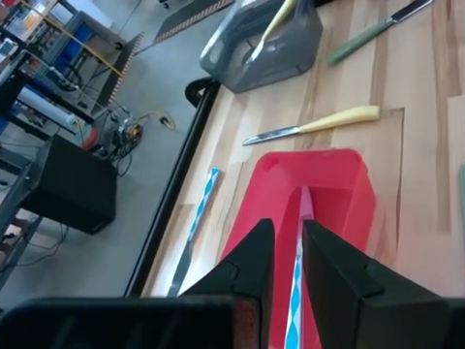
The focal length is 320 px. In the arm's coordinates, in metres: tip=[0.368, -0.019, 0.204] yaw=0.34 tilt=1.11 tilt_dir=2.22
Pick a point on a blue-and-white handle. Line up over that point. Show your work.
Blue-and-white handle: pixel (214, 174)
Going straight down, the gripper lands at: (414, 340)
Gap right in the picture ≈ -0.221 m
Gap up in the picture ≈ 0.260 m
Picture right, in the arm's axes = (cos(yaw), sin(yaw)) = (cos(0.34), sin(0.34)) = (0.943, 0.333)
Picture up, in the arm's axes = (-sin(yaw), cos(yaw)) = (-0.333, 0.943)
Move = gap right × picture right + gap up × picture up = -0.221 × (0.943, 0.333) + 0.260 × (-0.333, 0.943) = (-0.295, 0.172) m
Target = tip + move = (0.368, -0.019) + (-0.295, 0.172) = (0.073, 0.153) m
Distance to move = √((-0.295)² + 0.172²) = 0.341 m
Lined up to begin with (within 0.02 m)? 0.341 ≥ 0.02, so no
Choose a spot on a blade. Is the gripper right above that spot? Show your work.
Blade: pixel (288, 131)
Going straight down, the gripper lands at: (414, 340)
Gap right in the picture ≈ -0.087 m
Gap up in the picture ≈ 0.278 m
Picture right, in the arm's axes = (cos(yaw), sin(yaw)) = (cos(0.34), sin(0.34)) = (0.943, 0.333)
Picture up, in the arm's axes = (-sin(yaw), cos(yaw)) = (-0.333, 0.943)
Move = gap right × picture right + gap up × picture up = -0.087 × (0.943, 0.333) + 0.278 × (-0.333, 0.943) = (-0.175, 0.233) m
Target = tip + move = (0.368, -0.019) + (-0.175, 0.233) = (0.193, 0.214) m
Distance to move = √((-0.175)² + 0.233²) = 0.291 m
Lined up (within 0.02 m)? 0.291 ≥ 0.02, so no
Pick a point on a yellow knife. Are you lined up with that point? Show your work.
Yellow knife: pixel (358, 114)
Going straight down, the gripper lands at: (414, 340)
Gap right in the picture ≈ 0.011 m (measured parallel to the ground, though from here the point appears left of the landing spot)
Gap up in the picture ≈ 0.245 m
Picture right, in the arm's axes = (cos(yaw), sin(yaw)) = (cos(0.34), sin(0.34)) = (0.943, 0.333)
Picture up, in the arm's axes = (-sin(yaw), cos(yaw)) = (-0.333, 0.943)
Move = gap right × picture right + gap up × picture up = 0.011 × (0.943, 0.333) + 0.245 × (-0.333, 0.943) = (-0.071, 0.235) m
Target = tip + move = (0.368, -0.019) + (-0.071, 0.235) = (0.297, 0.216) m
Distance to move = √((-0.071)² + 0.235²) = 0.245 m
Lined up (within 0.02 m)? 0.245 ≥ 0.02, so no
